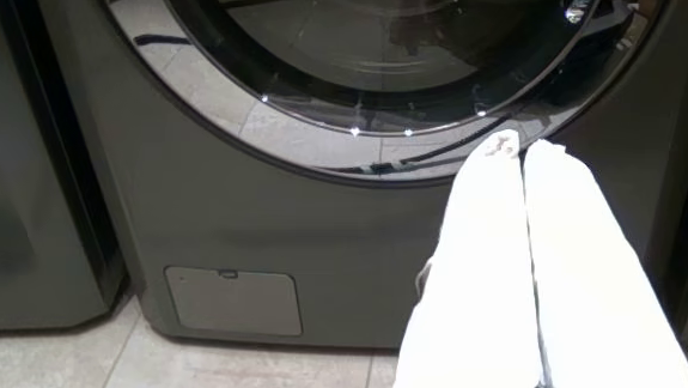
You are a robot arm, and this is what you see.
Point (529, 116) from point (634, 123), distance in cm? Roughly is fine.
11 centimetres.
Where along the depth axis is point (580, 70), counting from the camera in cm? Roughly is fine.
75 centimetres.
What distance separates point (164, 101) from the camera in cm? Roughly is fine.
83 centimetres.
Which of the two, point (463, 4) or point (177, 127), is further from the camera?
Point (177, 127).
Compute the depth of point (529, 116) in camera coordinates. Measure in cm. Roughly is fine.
78 centimetres.
